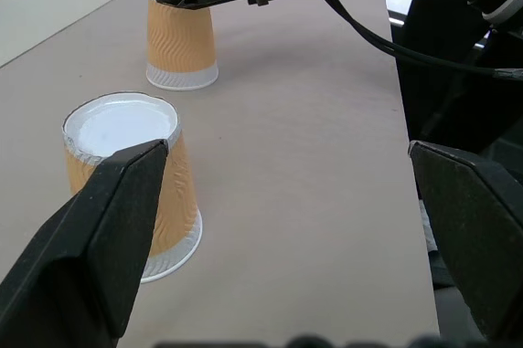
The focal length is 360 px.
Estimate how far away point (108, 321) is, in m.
0.066
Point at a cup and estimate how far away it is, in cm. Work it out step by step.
Pixel: (181, 44)
Opposite edges: (147, 36), (213, 36)
Size in pixels = 213 - 147 = 66 px
Actual size ≈ 6.0 cm
Distance from the camera = focal length × actual size / size in pixels = 360 × 6.0 / 66 = 32.7 cm
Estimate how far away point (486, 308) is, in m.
0.070
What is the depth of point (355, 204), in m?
0.253
